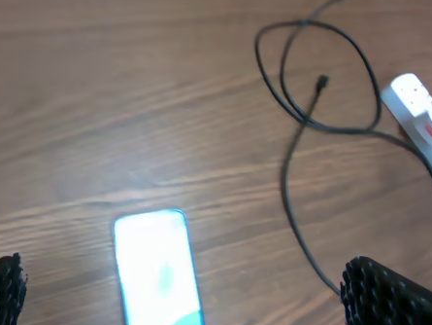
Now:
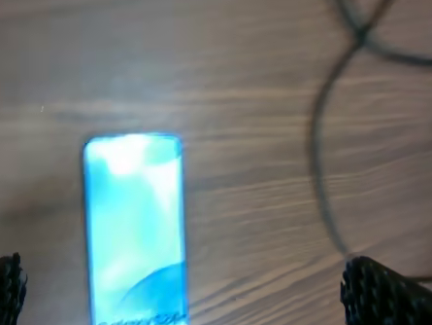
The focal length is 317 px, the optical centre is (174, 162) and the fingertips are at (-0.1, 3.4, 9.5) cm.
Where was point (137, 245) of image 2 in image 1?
[161, 298]
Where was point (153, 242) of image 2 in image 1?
[174, 295]
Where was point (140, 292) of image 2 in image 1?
out of view
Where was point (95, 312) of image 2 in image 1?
out of view
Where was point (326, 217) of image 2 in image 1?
[309, 260]
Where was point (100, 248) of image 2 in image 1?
[133, 304]
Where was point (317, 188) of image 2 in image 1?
[297, 237]
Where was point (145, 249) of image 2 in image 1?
[168, 301]
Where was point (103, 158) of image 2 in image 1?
[128, 232]
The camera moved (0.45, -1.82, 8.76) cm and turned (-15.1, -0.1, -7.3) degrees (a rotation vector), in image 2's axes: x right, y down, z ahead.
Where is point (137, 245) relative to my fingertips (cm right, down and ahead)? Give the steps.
Match in image 1: (161, 298)
Lens distortion: small
With the camera's turn undone = (161, 298) rotated by (15.1, 0.1, 7.3) degrees = (152, 205)
Disparity in y = 205 - 245 = -40 px
Pixels from centre = 205 - 162 = 43 px
Depth = (focal length × move down - pixels from centre × move ahead) / disparity = (317 × (-1.82) - 43 × 8.76) / (-40) = (-576.94 - 376.68) / (-40) = -953.62 / (-40) = 23.8 cm
Right of the camera = (x - centre x) × depth / focal length = (137 - 174) × 23.8 / 317 = -2.8 cm
Down from the camera = (y - centre y) × depth / focal length = (245 - 162) × 23.8 / 317 = 6.2 cm
From the fingertips = (right, down, depth) - fingertips = (-2.8, 6.2, 23.8) - (-0.1, 3.4, 9.5) = (-2.7, 2.8, 14.3) cm
Would closing now pinch that exact spot? no
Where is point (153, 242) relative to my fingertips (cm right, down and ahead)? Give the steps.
Match in image 1: (174, 295)
Lens distortion: small
With the camera's turn undone = (174, 295) rotated by (15.1, 0.1, 7.3) degrees = (164, 204)
Disparity in y = 204 - 242 = -38 px
Pixels from centre = 204 - 162 = 42 px
Depth = (focal length × move down - pixels from centre × move ahead) / disparity = (317 × (-1.82) - 42 × 8.76) / (-38) = (-576.94 - 367.92) / (-38) = -944.86 / (-38) = 24.9 cm
Right of the camera = (x - centre x) × depth / focal length = (153 - 174) × 24.9 / 317 = -1.6 cm
Down from the camera = (y - centre y) × depth / focal length = (242 - 162) × 24.9 / 317 = 6.3 cm
From the fingertips = (right, down, depth) - fingertips = (-1.6, 6.3, 24.9) - (-0.1, 3.4, 9.5) = (-1.5, 2.9, 15.4) cm
Would closing now pinch that exact spot? no
